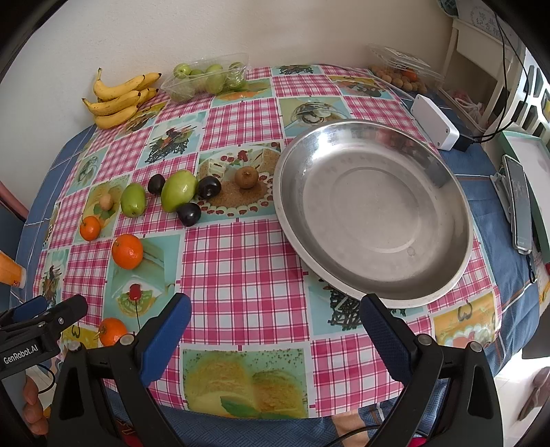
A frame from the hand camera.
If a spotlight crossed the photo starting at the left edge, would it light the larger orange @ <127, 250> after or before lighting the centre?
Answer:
Before.
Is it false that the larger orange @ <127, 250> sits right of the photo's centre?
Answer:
Yes.
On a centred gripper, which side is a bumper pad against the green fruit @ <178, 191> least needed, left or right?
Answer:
Right.
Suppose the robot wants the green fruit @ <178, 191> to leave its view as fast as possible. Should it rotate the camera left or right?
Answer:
Right.
